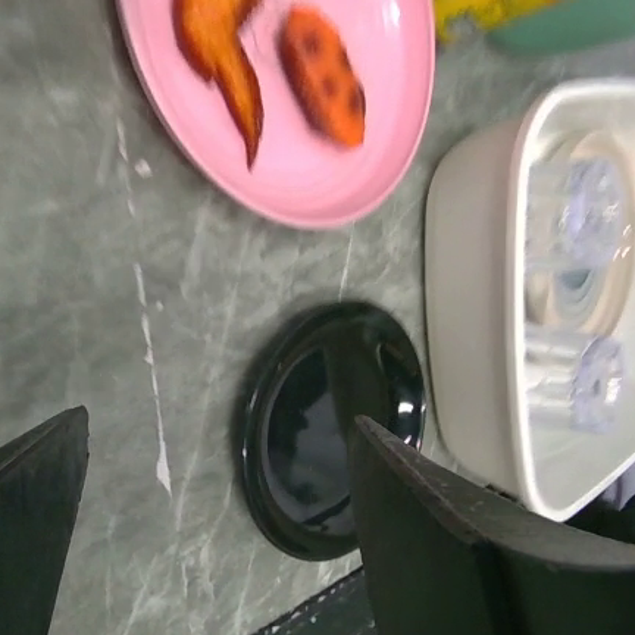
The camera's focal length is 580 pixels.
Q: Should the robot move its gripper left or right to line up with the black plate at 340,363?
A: Right.
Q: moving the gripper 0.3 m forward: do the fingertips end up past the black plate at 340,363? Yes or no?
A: Yes.
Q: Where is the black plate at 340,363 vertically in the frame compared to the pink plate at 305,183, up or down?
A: Down.
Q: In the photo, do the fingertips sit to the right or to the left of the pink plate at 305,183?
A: Left.
